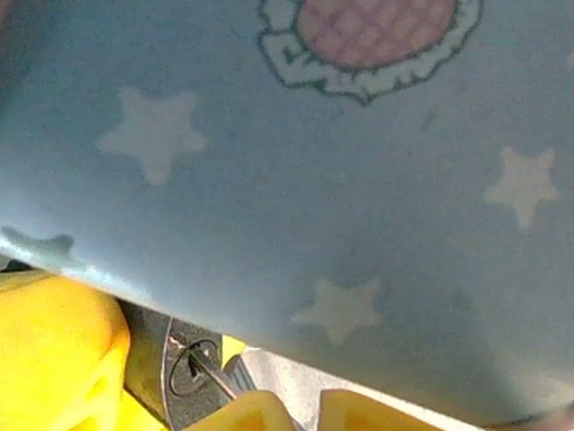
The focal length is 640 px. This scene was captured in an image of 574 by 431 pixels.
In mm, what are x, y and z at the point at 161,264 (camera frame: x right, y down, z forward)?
(-10, 4, 53)

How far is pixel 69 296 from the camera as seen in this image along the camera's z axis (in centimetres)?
11.2

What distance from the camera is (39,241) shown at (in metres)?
0.054

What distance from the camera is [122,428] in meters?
0.133

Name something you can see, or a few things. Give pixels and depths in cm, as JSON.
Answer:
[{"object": "padlock", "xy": [181, 371], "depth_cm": 11.9}]

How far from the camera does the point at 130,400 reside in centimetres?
12.7

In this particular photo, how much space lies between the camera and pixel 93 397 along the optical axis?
115 millimetres

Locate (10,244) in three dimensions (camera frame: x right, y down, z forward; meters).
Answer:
(-0.023, 0.002, 0.054)

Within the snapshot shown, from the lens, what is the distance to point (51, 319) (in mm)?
111

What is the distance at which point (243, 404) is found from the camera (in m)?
0.086

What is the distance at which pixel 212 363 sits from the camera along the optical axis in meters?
0.126
